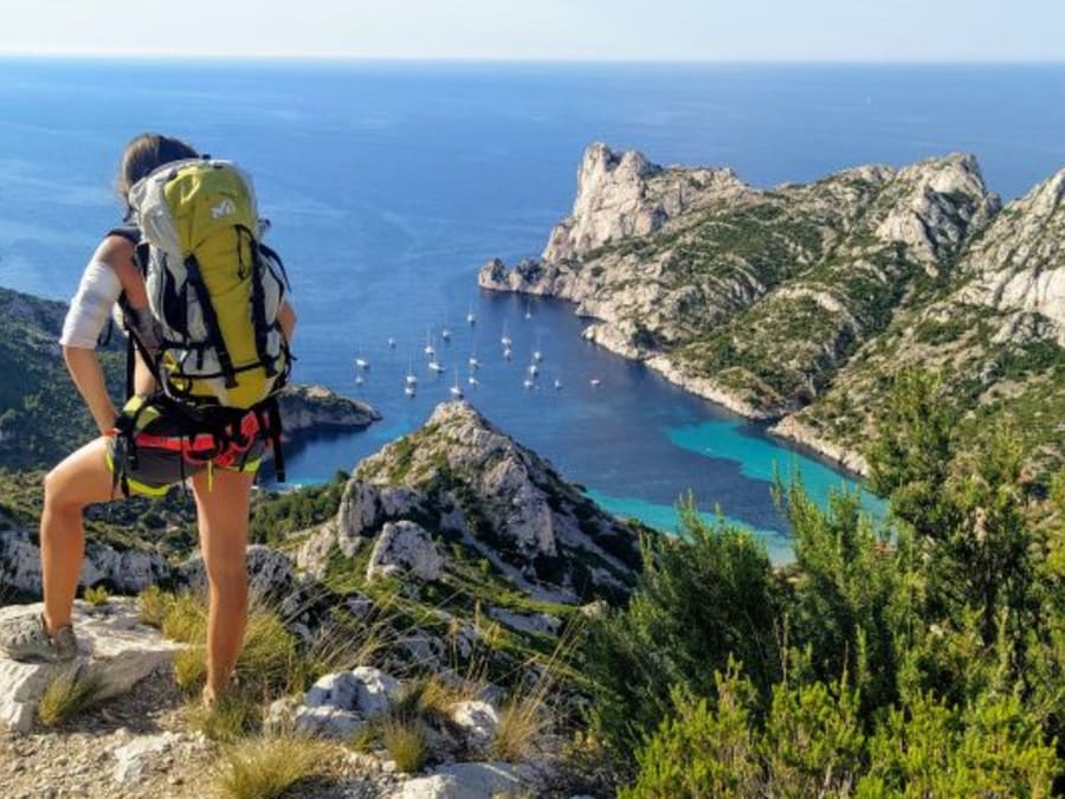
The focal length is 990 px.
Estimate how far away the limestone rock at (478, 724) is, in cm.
569.1
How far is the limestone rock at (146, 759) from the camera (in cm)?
485.2
